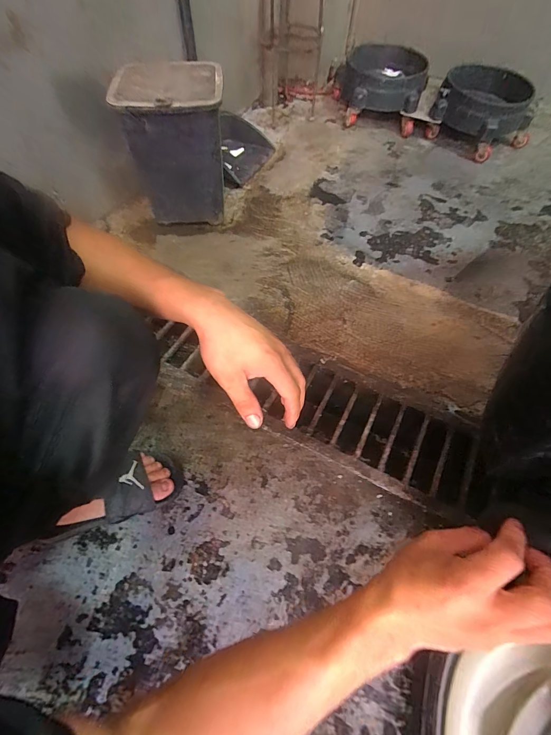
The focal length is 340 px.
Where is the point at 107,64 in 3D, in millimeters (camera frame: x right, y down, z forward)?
(-371, -670, 763)

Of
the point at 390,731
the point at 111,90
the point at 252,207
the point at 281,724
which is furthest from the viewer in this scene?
the point at 252,207

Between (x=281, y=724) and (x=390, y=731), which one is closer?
(x=281, y=724)

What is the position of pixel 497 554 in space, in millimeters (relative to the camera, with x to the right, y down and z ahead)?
(162, 136, 251)

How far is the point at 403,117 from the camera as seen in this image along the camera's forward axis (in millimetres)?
1217

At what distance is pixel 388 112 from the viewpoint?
1.211 m

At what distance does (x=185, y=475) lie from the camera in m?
0.629

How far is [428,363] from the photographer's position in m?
0.770

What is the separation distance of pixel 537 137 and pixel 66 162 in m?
1.585

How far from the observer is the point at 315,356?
30.50 inches

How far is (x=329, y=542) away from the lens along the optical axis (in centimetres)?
58.4

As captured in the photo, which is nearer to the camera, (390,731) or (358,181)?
(390,731)

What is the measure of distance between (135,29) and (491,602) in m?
1.202

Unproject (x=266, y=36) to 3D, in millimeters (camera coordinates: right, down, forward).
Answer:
(-30, -1066, 1110)

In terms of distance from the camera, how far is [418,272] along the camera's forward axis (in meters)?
0.917

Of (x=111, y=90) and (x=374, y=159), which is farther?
(x=374, y=159)

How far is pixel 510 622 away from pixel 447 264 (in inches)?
34.70

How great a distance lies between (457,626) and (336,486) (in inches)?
14.99

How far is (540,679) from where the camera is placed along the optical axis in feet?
1.119

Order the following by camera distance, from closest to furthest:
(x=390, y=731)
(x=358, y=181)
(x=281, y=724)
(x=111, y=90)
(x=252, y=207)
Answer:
(x=281, y=724)
(x=390, y=731)
(x=111, y=90)
(x=252, y=207)
(x=358, y=181)

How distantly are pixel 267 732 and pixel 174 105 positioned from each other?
96.5 cm

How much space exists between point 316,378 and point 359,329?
0.606ft

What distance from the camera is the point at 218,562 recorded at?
1.843 feet
